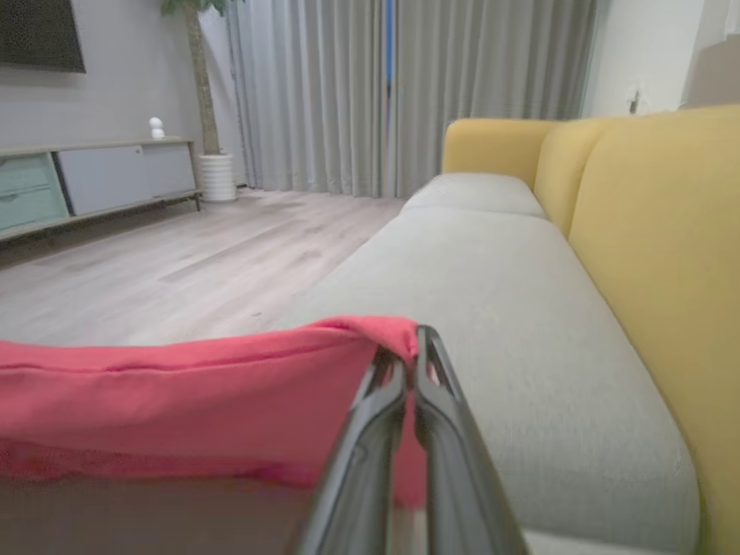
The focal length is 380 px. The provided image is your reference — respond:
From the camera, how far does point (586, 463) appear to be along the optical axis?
1.043 feet

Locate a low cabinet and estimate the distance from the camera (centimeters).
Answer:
(12, 193), 177.7 centimeters

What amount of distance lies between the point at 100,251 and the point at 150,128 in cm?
119.1

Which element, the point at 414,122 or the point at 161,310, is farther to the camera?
the point at 414,122

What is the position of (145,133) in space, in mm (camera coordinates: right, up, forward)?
(-1515, 969, 2764)

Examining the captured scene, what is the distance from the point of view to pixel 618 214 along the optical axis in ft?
2.508

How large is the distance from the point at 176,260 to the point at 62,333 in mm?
697

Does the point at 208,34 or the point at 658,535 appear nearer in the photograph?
the point at 658,535

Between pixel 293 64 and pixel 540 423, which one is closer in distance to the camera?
pixel 540 423

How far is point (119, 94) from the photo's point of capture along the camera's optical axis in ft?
8.413

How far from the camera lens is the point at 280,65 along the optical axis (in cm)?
341.8

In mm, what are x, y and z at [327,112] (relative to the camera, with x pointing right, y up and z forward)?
(-354, 1412, 3428)

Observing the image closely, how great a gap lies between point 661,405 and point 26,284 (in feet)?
7.015

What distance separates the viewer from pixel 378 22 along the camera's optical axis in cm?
308.0

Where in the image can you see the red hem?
(142,393)

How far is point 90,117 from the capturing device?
2406 millimetres

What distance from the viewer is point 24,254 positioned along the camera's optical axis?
1985 mm

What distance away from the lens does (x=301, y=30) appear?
10.728ft

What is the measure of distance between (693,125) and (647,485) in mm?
571
